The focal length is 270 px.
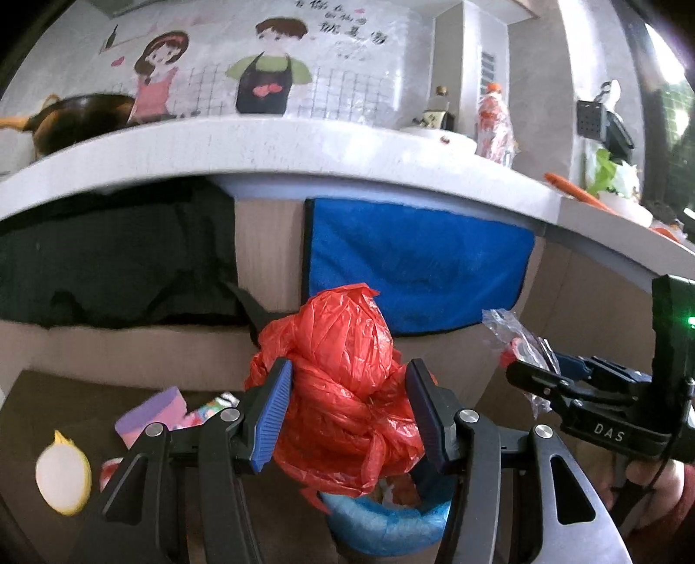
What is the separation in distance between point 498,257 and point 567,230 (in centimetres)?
16.7

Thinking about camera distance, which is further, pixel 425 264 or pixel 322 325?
pixel 425 264

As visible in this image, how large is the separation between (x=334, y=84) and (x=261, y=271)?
72.2cm

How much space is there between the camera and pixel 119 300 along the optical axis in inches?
9.13

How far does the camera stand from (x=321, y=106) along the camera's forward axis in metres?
0.669

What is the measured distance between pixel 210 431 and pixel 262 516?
0.226 meters

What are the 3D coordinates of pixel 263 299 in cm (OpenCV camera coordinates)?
(-9.8, 0.7, 29.4)

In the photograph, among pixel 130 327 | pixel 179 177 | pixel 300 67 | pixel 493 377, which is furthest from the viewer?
pixel 300 67

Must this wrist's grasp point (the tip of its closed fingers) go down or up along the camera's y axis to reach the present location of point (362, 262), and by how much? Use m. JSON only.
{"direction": "up", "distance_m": 0.069}

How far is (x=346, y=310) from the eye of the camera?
124mm

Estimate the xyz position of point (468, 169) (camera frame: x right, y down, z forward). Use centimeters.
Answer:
(13.9, -14.3, 26.3)

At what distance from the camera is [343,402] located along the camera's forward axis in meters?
0.106

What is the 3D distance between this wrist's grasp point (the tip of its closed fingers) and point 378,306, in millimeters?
195

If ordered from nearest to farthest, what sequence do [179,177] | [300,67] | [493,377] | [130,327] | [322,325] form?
[322,325]
[179,177]
[130,327]
[493,377]
[300,67]

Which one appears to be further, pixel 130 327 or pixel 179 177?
pixel 130 327

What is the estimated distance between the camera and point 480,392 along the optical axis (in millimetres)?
527

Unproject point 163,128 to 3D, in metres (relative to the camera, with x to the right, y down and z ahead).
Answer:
(-0.170, -0.151, 0.165)

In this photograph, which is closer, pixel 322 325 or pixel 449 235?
pixel 322 325

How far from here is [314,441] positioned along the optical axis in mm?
109

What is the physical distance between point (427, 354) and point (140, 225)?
0.431 metres

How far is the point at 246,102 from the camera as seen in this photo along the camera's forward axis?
604 mm

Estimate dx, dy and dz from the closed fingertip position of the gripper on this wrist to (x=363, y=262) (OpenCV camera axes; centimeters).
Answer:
(1.7, -6.9, 16.3)

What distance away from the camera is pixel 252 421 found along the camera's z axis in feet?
0.233

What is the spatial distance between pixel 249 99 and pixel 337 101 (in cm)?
26.8

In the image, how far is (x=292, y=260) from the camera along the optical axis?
28.5cm

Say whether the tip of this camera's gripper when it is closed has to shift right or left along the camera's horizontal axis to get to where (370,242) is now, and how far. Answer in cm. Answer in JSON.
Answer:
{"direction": "right", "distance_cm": 2.3}

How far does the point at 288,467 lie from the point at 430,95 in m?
1.033
